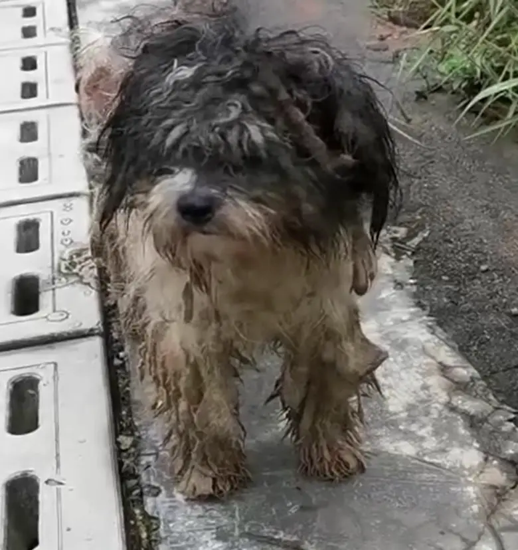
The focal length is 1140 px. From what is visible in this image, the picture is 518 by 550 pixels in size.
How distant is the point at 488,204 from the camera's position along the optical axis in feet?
10.1

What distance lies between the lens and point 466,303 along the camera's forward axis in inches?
106

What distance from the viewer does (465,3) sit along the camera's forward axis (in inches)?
141

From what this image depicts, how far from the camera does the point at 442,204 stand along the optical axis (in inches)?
120

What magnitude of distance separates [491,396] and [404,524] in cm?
42

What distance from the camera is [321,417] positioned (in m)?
2.15

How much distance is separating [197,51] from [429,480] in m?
0.90

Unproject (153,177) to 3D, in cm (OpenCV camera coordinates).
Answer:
(-16, -15, 176)

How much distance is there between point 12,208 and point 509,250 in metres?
1.26

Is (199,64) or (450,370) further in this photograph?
(450,370)

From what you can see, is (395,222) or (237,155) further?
(395,222)

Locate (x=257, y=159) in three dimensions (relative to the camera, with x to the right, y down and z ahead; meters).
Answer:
(0.00, -0.17, 1.69)

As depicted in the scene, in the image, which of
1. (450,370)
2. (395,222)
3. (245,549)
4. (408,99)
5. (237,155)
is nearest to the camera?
(237,155)

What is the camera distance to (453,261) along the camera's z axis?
9.30 feet

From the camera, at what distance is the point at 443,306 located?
2656 millimetres

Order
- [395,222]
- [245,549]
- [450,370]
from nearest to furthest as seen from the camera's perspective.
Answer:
1. [245,549]
2. [450,370]
3. [395,222]

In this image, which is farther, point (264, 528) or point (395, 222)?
point (395, 222)

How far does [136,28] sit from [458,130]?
138 centimetres

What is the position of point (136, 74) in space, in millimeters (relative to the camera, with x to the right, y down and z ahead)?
(-201, -329, 1862)

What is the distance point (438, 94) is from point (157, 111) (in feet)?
6.48

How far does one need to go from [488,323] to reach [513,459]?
524 mm

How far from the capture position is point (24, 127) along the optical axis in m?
3.24

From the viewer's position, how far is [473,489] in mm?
2102
